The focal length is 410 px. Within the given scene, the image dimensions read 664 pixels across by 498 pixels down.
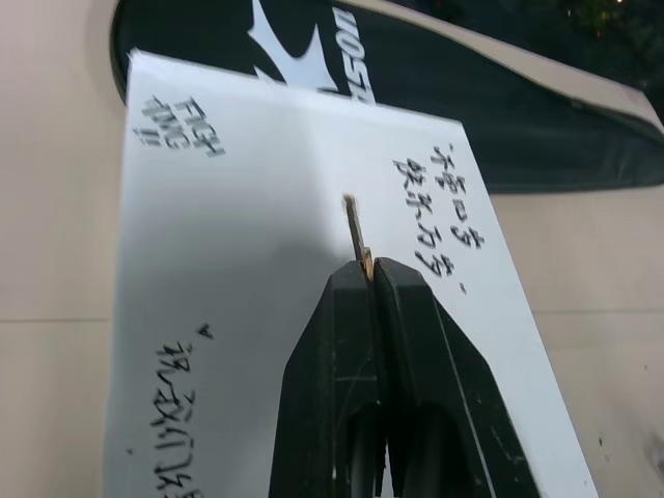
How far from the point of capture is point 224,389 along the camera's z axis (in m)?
0.092

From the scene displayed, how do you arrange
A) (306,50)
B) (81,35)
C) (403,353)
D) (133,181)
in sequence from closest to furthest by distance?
1. (403,353)
2. (133,181)
3. (81,35)
4. (306,50)

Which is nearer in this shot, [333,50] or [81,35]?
[81,35]

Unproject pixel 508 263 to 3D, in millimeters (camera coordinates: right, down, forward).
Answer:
(65, 4, 150)

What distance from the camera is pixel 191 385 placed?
92 mm

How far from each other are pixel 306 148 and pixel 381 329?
83mm

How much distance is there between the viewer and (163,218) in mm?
109

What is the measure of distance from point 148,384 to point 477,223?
0.122 meters

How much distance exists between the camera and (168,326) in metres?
0.097

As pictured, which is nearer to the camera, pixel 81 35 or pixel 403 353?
pixel 403 353

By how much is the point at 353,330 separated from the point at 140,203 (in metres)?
0.074

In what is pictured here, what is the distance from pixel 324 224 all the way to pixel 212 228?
0.108ft

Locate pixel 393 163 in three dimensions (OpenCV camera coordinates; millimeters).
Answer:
(23, -33, 152)

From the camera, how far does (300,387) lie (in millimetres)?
61

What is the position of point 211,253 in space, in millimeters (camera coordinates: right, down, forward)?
(-32, 1, 108)

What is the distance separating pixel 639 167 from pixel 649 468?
361mm

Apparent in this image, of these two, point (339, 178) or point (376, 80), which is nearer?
point (339, 178)

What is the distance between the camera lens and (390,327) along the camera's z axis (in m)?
0.070

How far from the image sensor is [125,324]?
0.094m

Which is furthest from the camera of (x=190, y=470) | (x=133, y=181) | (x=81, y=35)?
(x=81, y=35)

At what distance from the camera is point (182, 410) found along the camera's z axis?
0.089m

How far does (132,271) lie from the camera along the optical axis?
0.100m

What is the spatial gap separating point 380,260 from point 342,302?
0.020 m
